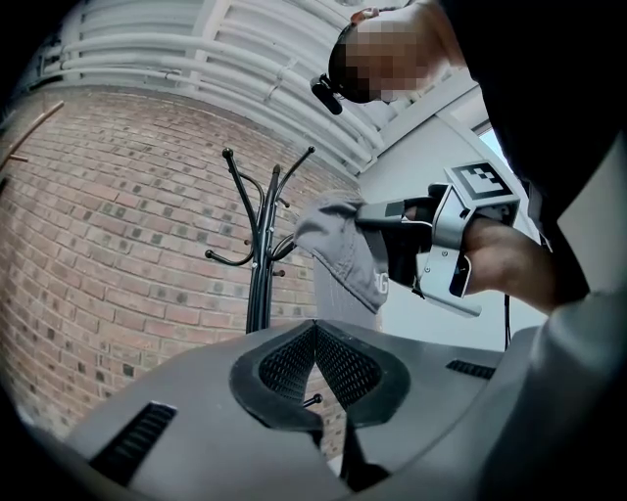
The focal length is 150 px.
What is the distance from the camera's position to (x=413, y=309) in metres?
0.841

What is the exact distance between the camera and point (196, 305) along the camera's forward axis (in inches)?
15.82

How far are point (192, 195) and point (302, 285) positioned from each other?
2.083ft

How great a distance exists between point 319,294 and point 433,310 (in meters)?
1.009

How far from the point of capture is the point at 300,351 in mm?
83

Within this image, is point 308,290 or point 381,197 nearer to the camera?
point 308,290

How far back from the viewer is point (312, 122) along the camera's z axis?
95.4 cm

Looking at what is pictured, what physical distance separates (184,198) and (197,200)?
0.180 ft

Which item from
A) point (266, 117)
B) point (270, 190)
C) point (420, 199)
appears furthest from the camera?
point (266, 117)

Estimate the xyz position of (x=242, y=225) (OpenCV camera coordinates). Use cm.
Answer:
(-31.1, -10.2, 60.5)

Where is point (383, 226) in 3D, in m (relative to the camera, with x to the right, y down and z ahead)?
(0.084, -0.027, 0.168)

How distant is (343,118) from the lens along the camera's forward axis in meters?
0.914

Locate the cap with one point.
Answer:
[342,244]

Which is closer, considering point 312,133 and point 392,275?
point 392,275

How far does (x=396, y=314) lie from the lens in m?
0.917

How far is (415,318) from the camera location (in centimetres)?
81.2

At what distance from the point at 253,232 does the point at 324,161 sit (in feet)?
4.252

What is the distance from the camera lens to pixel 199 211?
1.653 ft

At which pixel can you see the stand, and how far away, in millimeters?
(257, 254), 311 millimeters
